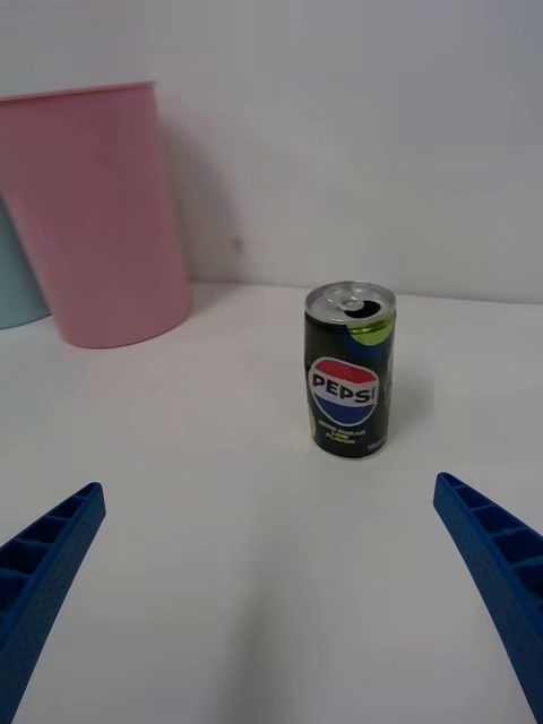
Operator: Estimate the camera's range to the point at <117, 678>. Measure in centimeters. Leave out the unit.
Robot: 19.2
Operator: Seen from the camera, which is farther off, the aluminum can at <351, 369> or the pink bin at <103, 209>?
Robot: pink bin
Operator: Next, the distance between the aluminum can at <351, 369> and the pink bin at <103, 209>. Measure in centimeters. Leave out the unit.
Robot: 26.5
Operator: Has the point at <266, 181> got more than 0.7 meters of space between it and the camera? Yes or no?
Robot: No
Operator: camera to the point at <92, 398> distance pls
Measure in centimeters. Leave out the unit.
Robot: 37.3
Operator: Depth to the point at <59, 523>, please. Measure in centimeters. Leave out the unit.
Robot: 11.8
